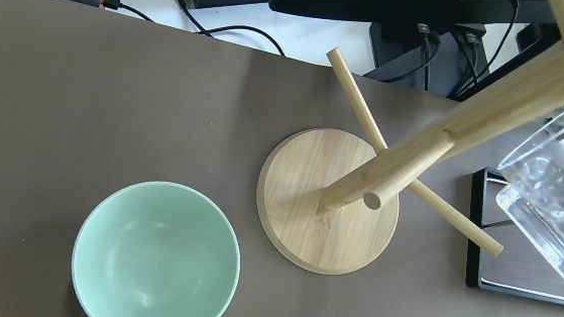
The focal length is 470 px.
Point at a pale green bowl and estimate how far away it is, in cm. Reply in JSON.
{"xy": [155, 259], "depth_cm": 42.2}
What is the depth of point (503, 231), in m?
0.504
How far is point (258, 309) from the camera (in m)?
0.444
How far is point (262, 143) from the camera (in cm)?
47.9
